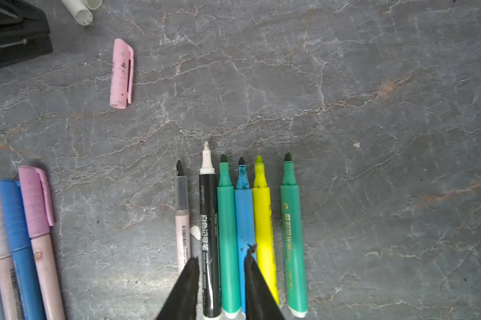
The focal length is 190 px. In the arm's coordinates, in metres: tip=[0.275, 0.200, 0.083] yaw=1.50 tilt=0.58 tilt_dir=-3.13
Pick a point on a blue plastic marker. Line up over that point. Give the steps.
Blue plastic marker: pixel (8, 186)
Going straight down, the gripper lands at: (221, 236)
Offset right in the picture ≈ -0.180 m
Offset up in the picture ≈ 0.038 m
Picture right, in the arm's axes = (cos(yaw), sin(yaw)) = (cos(1.50), sin(1.50)) = (0.071, 0.997)
Picture up, in the arm's axes = (-sin(yaw), cos(yaw)) = (-0.997, 0.071)
Move = offset right × picture right + offset up × picture up = -0.180 × (0.071, 0.997) + 0.038 × (-0.997, 0.071) = (-0.051, -0.177) m
New position = tip + move = (0.275, 0.200) + (-0.051, -0.177) = (0.224, 0.023) m
Length of the move = √((-0.051)² + (-0.177)²) = 0.184 m
Already lined up (within 0.02 m)? 0.184 ≥ 0.02, so no
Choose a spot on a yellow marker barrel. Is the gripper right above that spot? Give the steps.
Yellow marker barrel: pixel (260, 191)
Going straight down, the gripper lands at: (221, 236)
Offset right in the picture ≈ 0.033 m
Offset up in the picture ≈ 0.033 m
Picture right, in the arm's axes = (cos(yaw), sin(yaw)) = (cos(1.50), sin(1.50)) = (0.071, 0.997)
Picture up, in the arm's axes = (-sin(yaw), cos(yaw)) = (-0.997, 0.071)
Move = offset right × picture right + offset up × picture up = 0.033 × (0.071, 0.997) + 0.033 × (-0.997, 0.071) = (-0.031, 0.035) m
New position = tip + move = (0.275, 0.200) + (-0.031, 0.035) = (0.244, 0.235) m
Length of the move = √((-0.031)² + 0.035²) = 0.047 m
Lined up (within 0.02 m)? 0.047 ≥ 0.02, so no
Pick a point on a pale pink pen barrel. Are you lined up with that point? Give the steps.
Pale pink pen barrel: pixel (32, 177)
Going straight down, the gripper lands at: (221, 236)
Offset right in the picture ≈ -0.163 m
Offset up in the picture ≈ 0.046 m
Picture right, in the arm's axes = (cos(yaw), sin(yaw)) = (cos(1.50), sin(1.50)) = (0.071, 0.997)
Picture up, in the arm's axes = (-sin(yaw), cos(yaw)) = (-0.997, 0.071)
Move = offset right × picture right + offset up × picture up = -0.163 × (0.071, 0.997) + 0.046 × (-0.997, 0.071) = (-0.057, -0.159) m
New position = tip + move = (0.275, 0.200) + (-0.057, -0.159) = (0.218, 0.041) m
Length of the move = √((-0.057)² + (-0.159)²) = 0.169 m
Lined up (within 0.02 m)? 0.169 ≥ 0.02, so no
